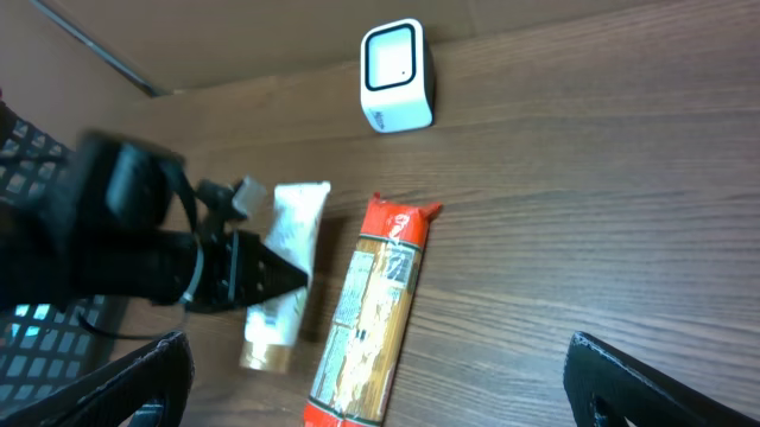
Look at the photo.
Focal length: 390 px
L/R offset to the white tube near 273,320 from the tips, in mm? 110 millimeters to the left, more or less.
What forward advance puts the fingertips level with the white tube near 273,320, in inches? Approx. 9.7 inches.
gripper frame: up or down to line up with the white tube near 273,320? It's down.
